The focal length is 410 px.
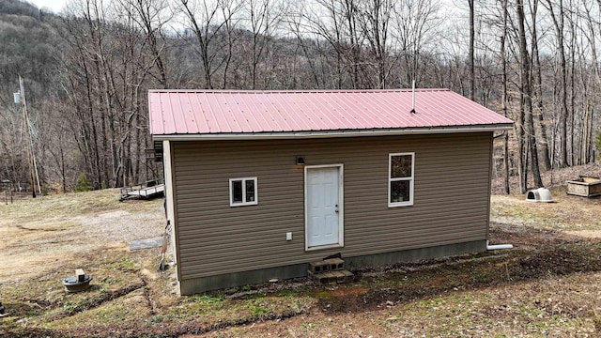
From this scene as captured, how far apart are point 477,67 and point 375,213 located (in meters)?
18.3

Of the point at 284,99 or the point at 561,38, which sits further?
the point at 561,38

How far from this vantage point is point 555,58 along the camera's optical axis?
89.1 ft

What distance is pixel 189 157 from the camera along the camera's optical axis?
23.3 ft

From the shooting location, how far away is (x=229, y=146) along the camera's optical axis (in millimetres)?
7340

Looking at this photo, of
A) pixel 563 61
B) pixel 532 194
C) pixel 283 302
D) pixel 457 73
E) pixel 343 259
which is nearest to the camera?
pixel 283 302

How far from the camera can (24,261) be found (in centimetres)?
989

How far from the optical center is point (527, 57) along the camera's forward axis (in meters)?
16.5

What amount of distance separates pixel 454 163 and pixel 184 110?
5708mm

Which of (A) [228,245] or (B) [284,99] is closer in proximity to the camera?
(A) [228,245]

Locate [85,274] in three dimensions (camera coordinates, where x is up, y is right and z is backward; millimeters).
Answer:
(-2218, -4504, -8672)

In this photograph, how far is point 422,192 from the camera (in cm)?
873

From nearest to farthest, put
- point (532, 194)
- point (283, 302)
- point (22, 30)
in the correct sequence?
point (283, 302) → point (532, 194) → point (22, 30)

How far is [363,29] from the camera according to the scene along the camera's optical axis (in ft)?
72.5

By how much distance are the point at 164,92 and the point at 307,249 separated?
448 centimetres

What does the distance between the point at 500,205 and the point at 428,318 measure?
1006cm

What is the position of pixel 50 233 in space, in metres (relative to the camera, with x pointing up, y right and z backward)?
(-1.98, -7.70, -12.70)

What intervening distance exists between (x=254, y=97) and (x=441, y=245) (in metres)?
5.21

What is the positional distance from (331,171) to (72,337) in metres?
5.03

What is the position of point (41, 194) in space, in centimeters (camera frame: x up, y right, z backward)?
(-150, -1506, -2405)

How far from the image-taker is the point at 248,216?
24.9ft

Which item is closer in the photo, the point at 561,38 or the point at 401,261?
the point at 401,261

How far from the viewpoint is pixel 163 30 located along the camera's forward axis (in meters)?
24.0
